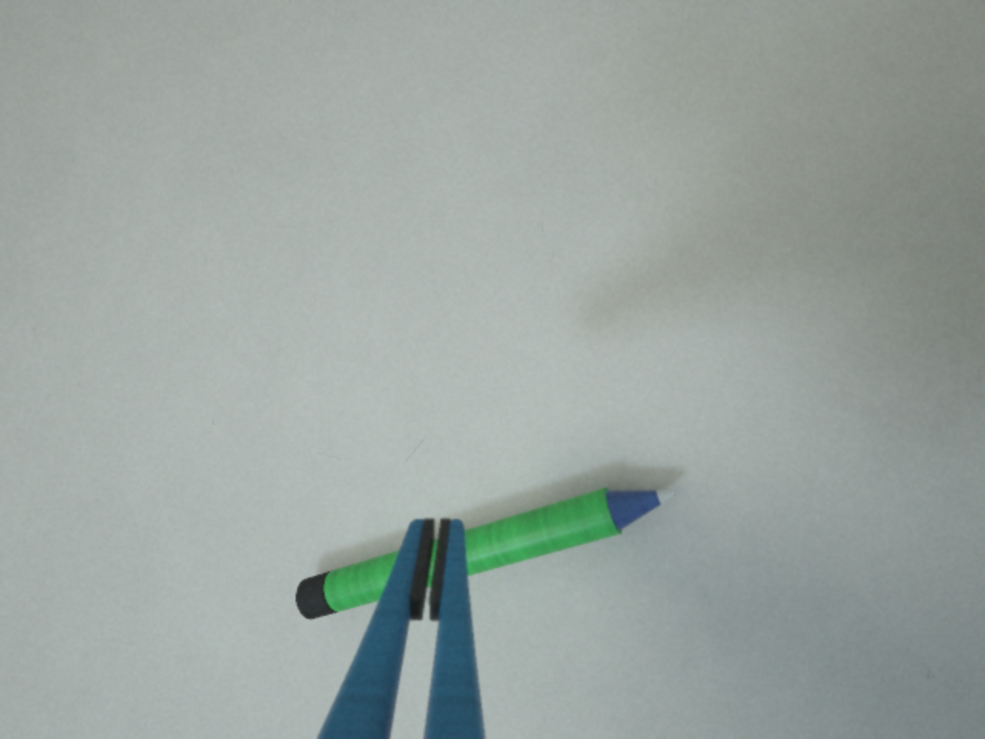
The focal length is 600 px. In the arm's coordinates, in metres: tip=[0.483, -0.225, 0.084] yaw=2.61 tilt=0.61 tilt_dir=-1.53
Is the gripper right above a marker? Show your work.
Marker: pixel (491, 545)
Going straight down, the gripper lands at: (528, 501)
Offset right in the image ≈ -0.006 m
Offset up in the image ≈ -0.010 m
Image right, in the arm's axes = (cos(yaw), sin(yaw)) = (cos(2.61), sin(2.61)) = (-0.862, 0.507)
Image up, in the arm's axes = (-sin(yaw), cos(yaw)) = (-0.507, -0.862)
Move = offset right * image right + offset up * image up = -0.006 * (-0.862, 0.507) + (-0.010) * (-0.507, -0.862) = (0.010, 0.006) m
New position = tip + move = (0.483, -0.225) + (0.010, 0.006) = (0.493, -0.219) m
Distance to move = sqrt(0.010^2 + 0.006^2) = 0.012 m
Lined up (within 0.02 m)? 0.012 < 0.02, so yes
